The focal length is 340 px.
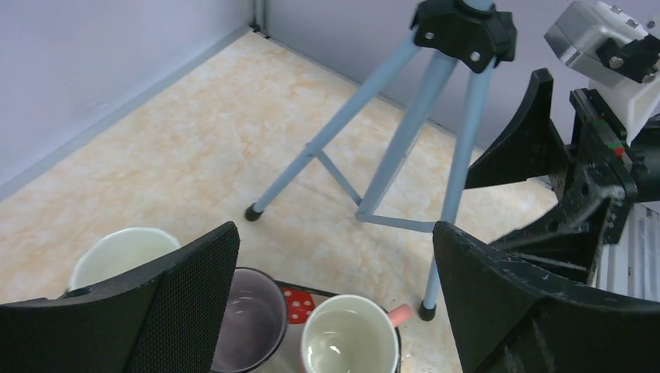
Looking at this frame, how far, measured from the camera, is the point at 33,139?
41.0cm

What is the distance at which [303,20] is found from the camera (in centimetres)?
64.9

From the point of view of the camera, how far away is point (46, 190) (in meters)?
0.406

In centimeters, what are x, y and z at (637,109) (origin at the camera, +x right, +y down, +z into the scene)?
(16.4, -4.2, 18.1)

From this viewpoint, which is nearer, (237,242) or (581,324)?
(581,324)

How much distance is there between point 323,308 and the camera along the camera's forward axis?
0.291 m

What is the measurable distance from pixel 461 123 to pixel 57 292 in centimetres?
43.0

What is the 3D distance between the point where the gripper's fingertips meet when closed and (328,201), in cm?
32.2

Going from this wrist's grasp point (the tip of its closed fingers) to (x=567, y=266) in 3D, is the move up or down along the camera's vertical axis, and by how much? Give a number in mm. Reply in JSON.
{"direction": "down", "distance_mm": 35}

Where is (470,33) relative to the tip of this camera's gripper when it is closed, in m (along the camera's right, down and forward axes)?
(0.083, -0.114, 0.057)

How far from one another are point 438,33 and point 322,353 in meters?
0.326

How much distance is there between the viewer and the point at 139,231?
284 mm

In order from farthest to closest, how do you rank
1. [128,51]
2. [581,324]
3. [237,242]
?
[128,51] → [237,242] → [581,324]

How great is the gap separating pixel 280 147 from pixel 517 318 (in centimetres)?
45.4

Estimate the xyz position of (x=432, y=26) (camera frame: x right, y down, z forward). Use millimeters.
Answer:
(61, -101, 210)

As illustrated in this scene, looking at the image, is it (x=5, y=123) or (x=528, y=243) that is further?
(x=5, y=123)

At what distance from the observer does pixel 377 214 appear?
0.473 m

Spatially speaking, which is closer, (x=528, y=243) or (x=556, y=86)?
(x=528, y=243)

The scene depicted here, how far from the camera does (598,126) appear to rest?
7.91 inches

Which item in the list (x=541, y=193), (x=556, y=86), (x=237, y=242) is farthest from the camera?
(x=541, y=193)

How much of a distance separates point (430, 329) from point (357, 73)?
48.7 cm

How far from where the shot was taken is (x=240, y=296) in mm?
367

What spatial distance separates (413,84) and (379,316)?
0.462 m

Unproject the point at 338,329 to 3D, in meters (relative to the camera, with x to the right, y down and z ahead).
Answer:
(0.003, 0.146, 0.340)

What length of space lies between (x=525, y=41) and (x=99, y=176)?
24.36 inches

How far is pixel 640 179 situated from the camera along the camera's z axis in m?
0.206

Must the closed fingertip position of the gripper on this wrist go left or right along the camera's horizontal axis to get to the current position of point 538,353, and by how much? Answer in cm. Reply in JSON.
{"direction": "right", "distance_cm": 4.4}
